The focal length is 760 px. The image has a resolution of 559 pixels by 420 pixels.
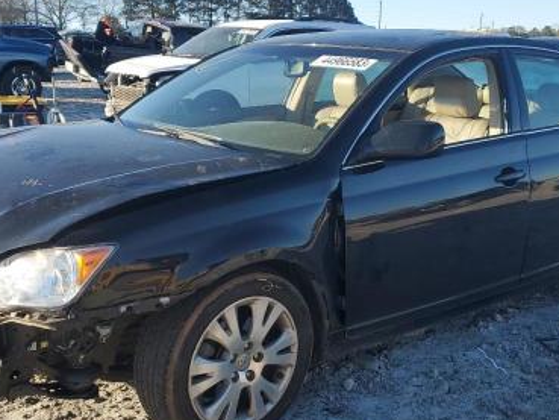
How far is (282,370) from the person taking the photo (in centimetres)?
318

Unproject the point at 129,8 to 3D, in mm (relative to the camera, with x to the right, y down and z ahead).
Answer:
(-14500, -19491, 73883)

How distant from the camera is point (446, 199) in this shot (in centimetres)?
364

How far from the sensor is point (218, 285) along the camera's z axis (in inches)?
114

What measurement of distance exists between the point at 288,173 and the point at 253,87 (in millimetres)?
1175

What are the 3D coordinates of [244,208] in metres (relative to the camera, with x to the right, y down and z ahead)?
(-0.14, -0.01, 2.98)

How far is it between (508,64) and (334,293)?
1790mm

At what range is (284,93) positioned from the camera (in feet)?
13.5

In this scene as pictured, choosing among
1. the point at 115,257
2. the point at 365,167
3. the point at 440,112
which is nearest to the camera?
the point at 115,257

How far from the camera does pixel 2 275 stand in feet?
8.73

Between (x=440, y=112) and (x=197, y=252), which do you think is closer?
(x=197, y=252)

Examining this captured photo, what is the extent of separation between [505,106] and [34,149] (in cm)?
246

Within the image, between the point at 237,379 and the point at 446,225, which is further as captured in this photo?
the point at 446,225

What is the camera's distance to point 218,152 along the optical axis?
136 inches

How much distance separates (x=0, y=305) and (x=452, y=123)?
2532 millimetres

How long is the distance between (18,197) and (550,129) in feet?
9.62

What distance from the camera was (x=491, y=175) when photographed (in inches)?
152

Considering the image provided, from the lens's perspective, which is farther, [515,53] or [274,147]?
[515,53]

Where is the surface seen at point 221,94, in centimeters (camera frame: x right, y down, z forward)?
(-32, -64, 424)

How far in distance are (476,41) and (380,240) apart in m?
1.41

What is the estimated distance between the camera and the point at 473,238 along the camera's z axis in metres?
3.80

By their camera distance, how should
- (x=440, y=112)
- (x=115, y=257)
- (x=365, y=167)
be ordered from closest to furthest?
1. (x=115, y=257)
2. (x=365, y=167)
3. (x=440, y=112)

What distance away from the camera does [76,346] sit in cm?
270
